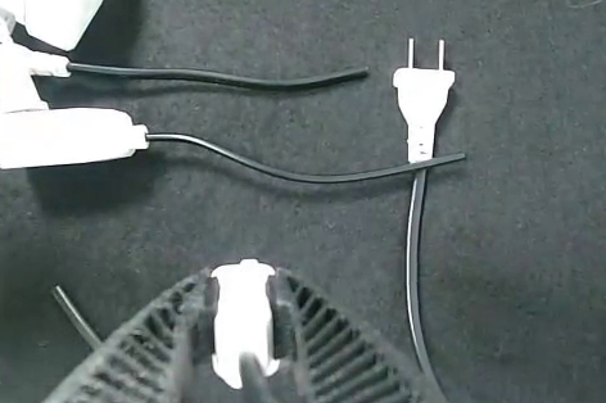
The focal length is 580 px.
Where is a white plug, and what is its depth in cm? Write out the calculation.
Pixel: (243, 343)
Endpoints: (213, 325), (272, 323)
Size in the image = √((272 - 213)² + (325 - 323)²) = 59 px
Real size ≈ 1.2 cm
Depth = focal length × real size / size in the image = 580 × 1.2 / 59 = 11.8 cm
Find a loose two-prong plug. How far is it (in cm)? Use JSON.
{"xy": [421, 93], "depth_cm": 24.3}
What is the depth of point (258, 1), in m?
0.265
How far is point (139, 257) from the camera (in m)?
0.236
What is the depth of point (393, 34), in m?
0.257
